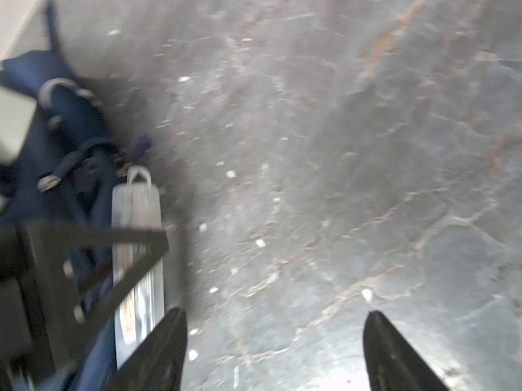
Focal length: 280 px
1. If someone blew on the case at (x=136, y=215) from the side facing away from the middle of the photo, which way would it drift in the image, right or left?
right
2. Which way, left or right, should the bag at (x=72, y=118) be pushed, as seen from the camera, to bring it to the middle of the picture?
right
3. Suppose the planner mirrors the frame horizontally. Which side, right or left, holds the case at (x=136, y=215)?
right
